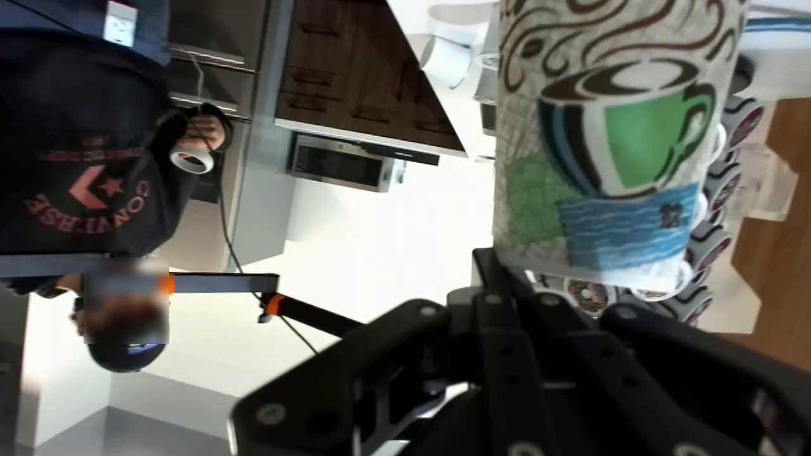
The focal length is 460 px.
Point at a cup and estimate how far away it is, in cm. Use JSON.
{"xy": [621, 141], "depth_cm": 11.1}
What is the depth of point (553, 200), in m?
0.123
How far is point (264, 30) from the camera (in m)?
2.595
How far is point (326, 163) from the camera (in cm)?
329.6
